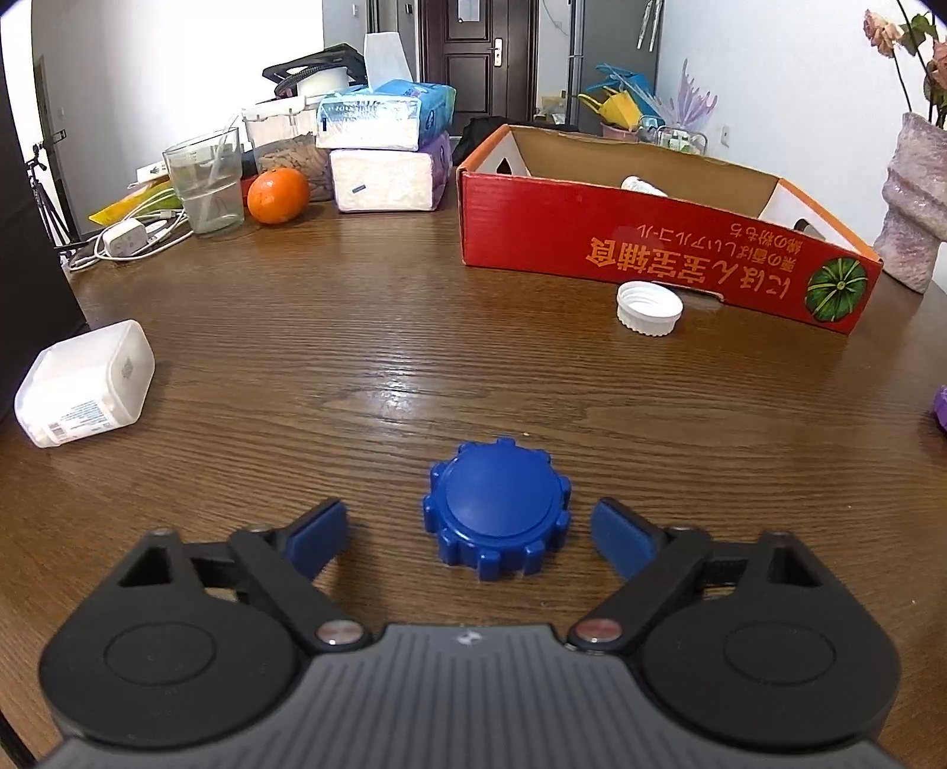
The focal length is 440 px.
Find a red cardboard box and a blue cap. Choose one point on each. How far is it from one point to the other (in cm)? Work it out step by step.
Red cardboard box: at (544, 201), depth ~ 25.8 cm
Blue cap: at (495, 506), depth ~ 14.5 cm
Gap in the image plane ~ 16.4 cm
Depth gap = 25.8 - 14.5 = 11.3 cm
Straight-line distance = sqrt(gap in the image plane**2 + depth gap**2) = sqrt(16.4**2 + 11.3**2) = 19.9 cm
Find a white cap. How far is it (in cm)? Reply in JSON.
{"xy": [649, 308], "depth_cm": 24.2}
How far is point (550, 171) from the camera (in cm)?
44.2
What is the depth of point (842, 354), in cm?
24.3
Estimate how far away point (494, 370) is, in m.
0.224
